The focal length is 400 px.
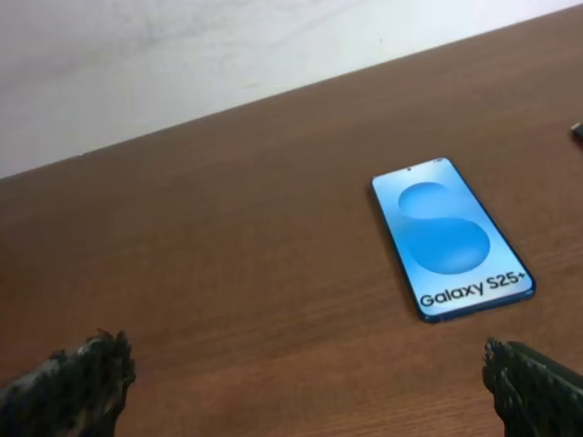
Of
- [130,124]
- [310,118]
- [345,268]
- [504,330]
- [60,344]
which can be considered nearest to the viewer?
[504,330]

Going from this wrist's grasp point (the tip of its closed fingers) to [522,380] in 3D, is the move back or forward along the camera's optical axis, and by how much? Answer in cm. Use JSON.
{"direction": "back", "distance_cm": 1.7}

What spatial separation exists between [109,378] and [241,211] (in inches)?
12.05

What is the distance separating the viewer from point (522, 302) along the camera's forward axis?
23.8 cm

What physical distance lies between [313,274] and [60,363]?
0.771 ft

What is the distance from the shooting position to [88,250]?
0.43m

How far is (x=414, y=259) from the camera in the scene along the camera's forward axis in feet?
0.92

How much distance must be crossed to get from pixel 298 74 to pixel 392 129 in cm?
20.7

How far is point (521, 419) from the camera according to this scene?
0.08m

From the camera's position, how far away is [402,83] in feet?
1.64

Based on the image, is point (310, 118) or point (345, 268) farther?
point (310, 118)

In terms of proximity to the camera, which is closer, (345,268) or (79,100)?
(345,268)

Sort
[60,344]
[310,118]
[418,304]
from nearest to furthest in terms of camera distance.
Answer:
[418,304] → [60,344] → [310,118]

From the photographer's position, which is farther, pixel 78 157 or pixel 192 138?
pixel 78 157

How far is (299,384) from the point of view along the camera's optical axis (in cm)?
24.6

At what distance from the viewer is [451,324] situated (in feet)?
0.80

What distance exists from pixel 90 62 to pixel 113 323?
0.39 m

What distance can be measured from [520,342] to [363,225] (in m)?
0.15

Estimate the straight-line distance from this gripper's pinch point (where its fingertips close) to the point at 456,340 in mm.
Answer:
174

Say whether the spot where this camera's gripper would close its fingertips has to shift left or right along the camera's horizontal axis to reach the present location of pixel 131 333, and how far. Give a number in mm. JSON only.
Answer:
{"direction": "left", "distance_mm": 132}

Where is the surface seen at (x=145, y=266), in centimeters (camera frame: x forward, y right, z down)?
(38.0, -13.7, 4.5)

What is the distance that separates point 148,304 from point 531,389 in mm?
317

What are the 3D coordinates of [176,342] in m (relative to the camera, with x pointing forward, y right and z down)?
(0.300, -0.085, 0.093)

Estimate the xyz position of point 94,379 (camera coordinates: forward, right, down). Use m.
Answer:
(0.089, -0.043, 0.035)

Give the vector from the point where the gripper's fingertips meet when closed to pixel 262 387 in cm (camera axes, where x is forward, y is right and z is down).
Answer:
(15.6, -2.3, 7.4)

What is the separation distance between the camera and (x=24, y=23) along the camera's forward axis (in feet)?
1.68

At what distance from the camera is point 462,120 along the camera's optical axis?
1.322 feet
